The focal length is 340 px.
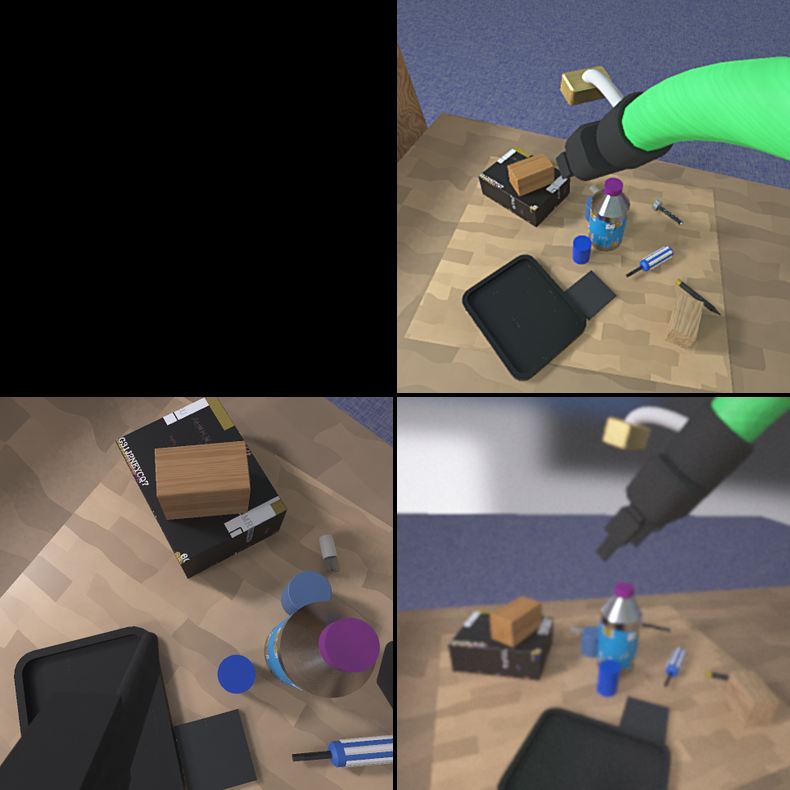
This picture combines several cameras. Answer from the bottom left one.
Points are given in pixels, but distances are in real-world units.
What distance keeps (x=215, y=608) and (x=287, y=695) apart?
0.109 meters

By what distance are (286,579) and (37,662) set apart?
0.263m

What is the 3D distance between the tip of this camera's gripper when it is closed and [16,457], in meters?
0.408

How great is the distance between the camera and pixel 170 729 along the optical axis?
31.2 cm

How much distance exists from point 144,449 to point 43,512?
0.460ft

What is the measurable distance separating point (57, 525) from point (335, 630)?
31.5cm

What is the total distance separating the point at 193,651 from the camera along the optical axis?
335 mm

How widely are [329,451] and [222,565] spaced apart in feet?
0.584

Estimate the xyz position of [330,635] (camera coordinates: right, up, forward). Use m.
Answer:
(0.075, -0.023, 0.182)

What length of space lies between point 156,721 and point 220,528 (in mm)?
191

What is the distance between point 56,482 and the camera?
1.273ft

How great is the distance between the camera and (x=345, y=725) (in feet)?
1.011

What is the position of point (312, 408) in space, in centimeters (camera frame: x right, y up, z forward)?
(13.5, 21.3, 37.9)

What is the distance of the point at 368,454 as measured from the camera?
1.187 feet

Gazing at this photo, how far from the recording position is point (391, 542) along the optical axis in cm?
33.9

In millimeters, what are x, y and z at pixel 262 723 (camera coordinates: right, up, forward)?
(63, -123, 316)

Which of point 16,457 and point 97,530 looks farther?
point 16,457

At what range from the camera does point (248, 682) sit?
0.919ft

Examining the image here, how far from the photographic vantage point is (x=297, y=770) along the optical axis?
30.5cm

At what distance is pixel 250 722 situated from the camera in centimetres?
31.7

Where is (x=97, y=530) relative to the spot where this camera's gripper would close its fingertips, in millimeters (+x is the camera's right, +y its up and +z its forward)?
(-131, 89, 260)
